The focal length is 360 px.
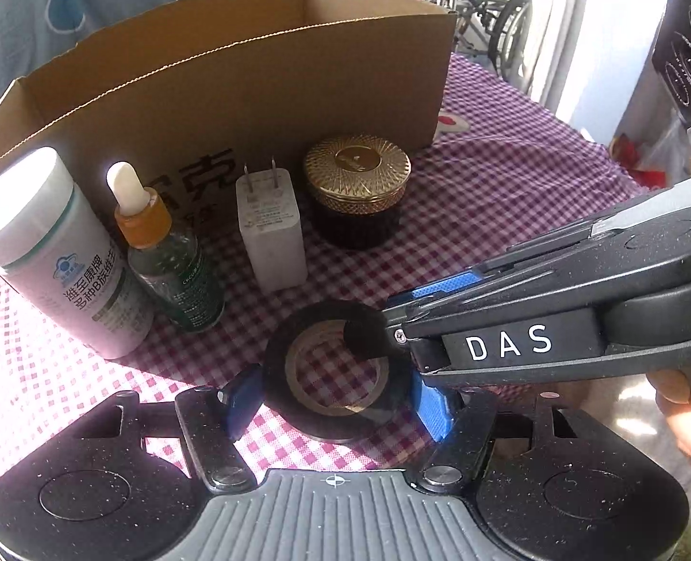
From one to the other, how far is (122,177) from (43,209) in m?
0.033

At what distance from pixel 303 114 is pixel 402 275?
0.100m

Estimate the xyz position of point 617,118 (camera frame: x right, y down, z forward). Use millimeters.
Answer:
(806, -483, 757)

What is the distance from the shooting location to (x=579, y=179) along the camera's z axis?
0.246 meters

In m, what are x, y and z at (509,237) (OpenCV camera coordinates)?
(0.102, -0.027, 0.207)

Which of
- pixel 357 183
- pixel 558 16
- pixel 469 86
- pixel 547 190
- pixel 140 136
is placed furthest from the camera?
pixel 558 16

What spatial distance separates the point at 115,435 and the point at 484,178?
254 millimetres

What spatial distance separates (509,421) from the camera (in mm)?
80

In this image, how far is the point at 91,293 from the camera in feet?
0.402

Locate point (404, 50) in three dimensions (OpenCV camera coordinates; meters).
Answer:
(0.034, -0.130, 0.172)

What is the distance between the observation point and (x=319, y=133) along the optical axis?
19.1 centimetres

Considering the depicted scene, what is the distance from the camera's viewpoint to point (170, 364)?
0.523 feet

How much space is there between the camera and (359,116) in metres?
0.196

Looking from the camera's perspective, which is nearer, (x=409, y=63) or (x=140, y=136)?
(x=140, y=136)

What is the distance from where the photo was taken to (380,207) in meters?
0.176

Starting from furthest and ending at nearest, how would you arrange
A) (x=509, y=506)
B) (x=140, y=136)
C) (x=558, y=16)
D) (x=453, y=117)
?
(x=558, y=16) → (x=453, y=117) → (x=140, y=136) → (x=509, y=506)

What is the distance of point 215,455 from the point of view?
0.063 meters

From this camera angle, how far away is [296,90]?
161 millimetres

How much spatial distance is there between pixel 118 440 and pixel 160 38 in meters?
0.335

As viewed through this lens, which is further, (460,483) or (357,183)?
(357,183)

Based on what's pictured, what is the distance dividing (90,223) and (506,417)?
159 millimetres

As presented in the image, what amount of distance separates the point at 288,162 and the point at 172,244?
0.092 meters
